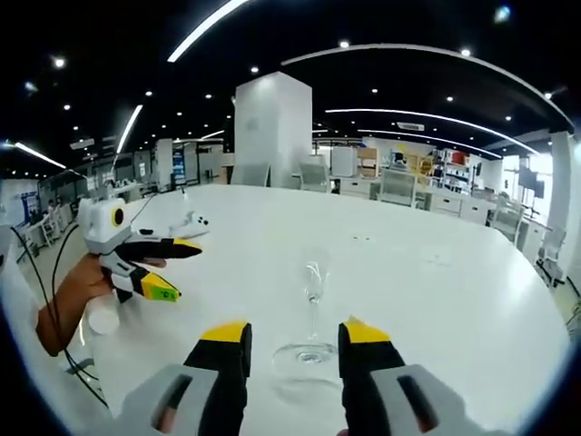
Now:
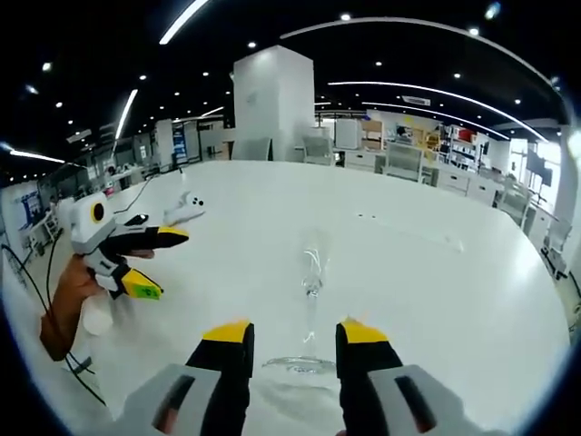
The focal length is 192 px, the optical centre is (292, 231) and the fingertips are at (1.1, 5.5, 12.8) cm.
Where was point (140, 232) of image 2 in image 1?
[155, 242]
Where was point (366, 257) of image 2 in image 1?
[362, 272]
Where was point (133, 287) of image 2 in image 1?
[151, 289]
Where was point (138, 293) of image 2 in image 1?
[155, 295]
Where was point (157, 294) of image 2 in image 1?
[174, 297]
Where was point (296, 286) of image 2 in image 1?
[297, 297]
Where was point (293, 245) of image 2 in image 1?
[293, 263]
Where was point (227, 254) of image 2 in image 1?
[233, 269]
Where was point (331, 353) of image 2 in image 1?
[334, 352]
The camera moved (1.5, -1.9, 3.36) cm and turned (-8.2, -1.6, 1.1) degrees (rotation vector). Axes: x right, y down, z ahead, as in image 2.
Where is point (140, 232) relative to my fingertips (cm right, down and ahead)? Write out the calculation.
In image 1: (155, 242)
Lens distortion: too large to triangulate
Estimated depth ≈ 22.2 cm
Right of the camera ≈ -23.0 cm
Down from the camera ≈ 0.3 cm
Offset = (right, down, depth) − fingertips = (-23.0, 0.3, 22.2) − (1.1, 5.5, 12.8) = (-24.1, -5.2, 9.4) cm
Between the fingers? no
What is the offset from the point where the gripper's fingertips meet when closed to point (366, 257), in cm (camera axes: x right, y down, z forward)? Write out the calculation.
In image 1: (362, 272)
Lens distortion: too large to triangulate
Estimated depth ≈ 32.3 cm
Right of the camera ≈ 13.1 cm
Down from the camera ≈ 4.7 cm
Offset = (right, down, depth) − fingertips = (13.1, 4.7, 32.3) − (1.1, 5.5, 12.8) = (12.0, -0.8, 19.5) cm
Between the fingers? no
